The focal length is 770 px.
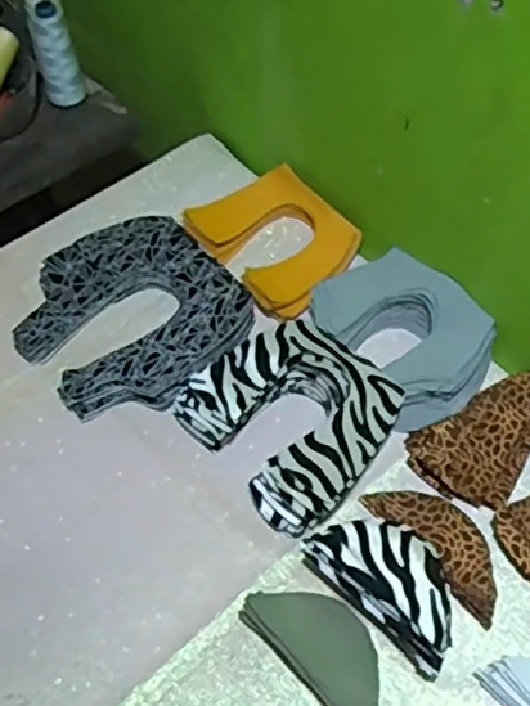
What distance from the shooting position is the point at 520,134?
54.0 cm

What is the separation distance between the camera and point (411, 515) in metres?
0.593

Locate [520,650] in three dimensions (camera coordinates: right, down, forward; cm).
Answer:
(18.4, 21.4, 55.3)

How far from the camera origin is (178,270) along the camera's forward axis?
28.65 inches

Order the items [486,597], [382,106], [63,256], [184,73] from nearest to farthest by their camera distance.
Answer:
1. [486,597]
2. [382,106]
3. [63,256]
4. [184,73]

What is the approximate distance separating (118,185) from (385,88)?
1.032 feet

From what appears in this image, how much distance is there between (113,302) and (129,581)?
0.267 m

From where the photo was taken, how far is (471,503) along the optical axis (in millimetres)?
613

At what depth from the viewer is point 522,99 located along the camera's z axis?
1.709 feet

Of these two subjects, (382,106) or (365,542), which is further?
(382,106)

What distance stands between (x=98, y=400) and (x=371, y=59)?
355 mm

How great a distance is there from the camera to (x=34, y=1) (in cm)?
80.2

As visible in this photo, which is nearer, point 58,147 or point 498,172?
point 498,172

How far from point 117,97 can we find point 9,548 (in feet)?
1.891

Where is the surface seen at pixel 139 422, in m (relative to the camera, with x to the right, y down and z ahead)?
(-0.107, 0.059, 0.658)

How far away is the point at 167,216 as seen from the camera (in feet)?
2.487

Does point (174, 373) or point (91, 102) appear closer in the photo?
point (174, 373)

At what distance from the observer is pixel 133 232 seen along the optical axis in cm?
74.1

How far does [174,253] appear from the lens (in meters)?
0.734

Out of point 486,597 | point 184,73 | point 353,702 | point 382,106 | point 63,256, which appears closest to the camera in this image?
point 353,702

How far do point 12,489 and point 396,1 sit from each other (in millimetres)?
473

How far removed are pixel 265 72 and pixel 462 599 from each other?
0.497 meters

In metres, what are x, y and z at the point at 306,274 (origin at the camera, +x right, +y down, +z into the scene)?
(0.039, -0.074, 0.735)
